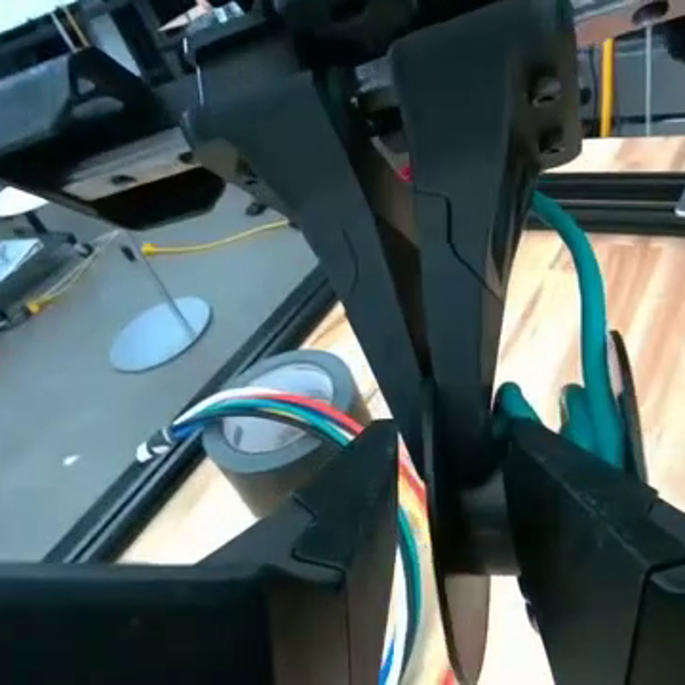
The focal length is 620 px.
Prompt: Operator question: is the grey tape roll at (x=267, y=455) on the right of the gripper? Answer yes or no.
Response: no

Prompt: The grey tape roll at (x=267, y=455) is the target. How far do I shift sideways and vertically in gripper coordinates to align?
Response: 81 millimetres to the left / 130 millimetres down

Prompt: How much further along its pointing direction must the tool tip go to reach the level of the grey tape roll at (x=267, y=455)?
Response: 228 millimetres

